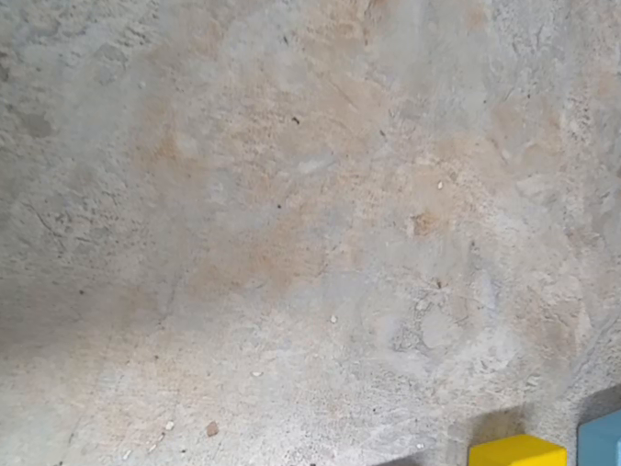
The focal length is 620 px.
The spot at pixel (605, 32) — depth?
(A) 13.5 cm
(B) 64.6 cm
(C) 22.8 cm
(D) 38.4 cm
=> C
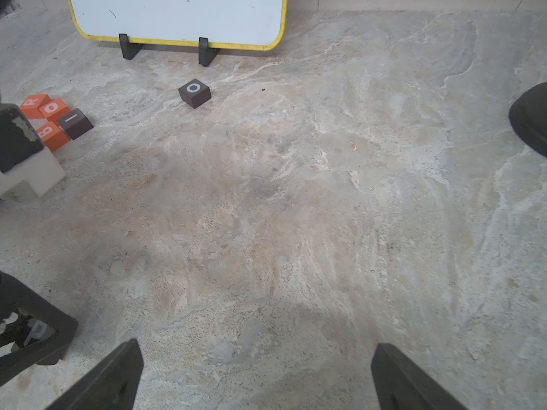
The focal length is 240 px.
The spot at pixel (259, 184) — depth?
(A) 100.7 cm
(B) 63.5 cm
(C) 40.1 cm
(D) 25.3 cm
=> D
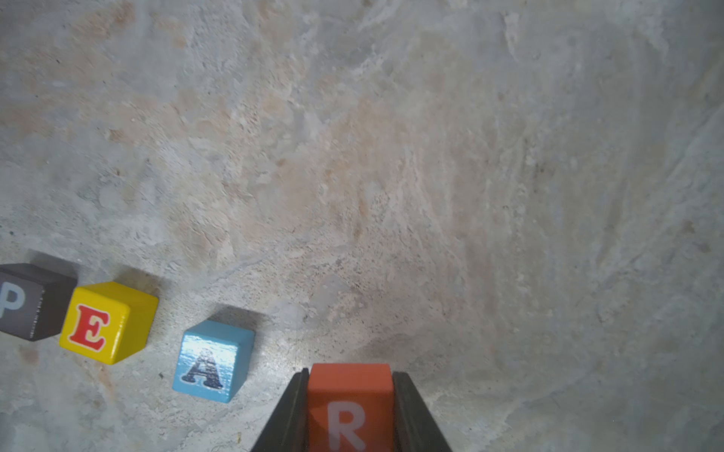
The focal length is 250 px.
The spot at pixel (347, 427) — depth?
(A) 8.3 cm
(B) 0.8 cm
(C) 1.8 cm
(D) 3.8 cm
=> A
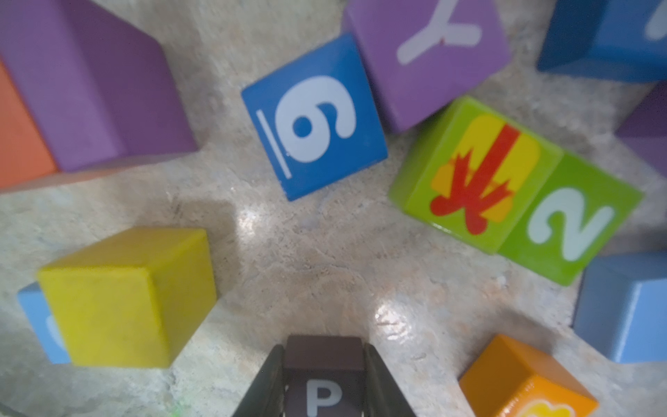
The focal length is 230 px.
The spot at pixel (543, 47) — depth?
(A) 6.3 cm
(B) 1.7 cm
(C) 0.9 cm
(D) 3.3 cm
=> A
